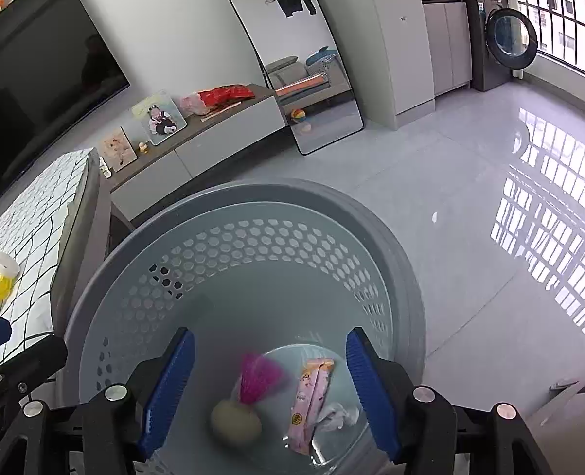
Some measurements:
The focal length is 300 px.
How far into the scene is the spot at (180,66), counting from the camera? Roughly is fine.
121 centimeters
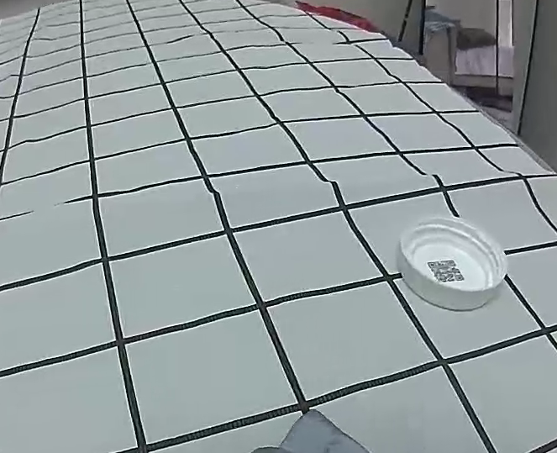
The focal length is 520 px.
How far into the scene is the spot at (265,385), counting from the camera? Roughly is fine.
14 centimeters
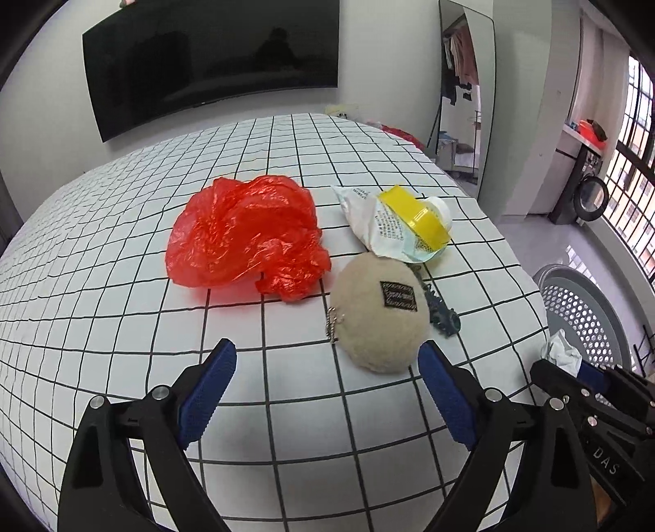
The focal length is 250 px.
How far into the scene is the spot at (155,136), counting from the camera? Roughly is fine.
103 centimeters
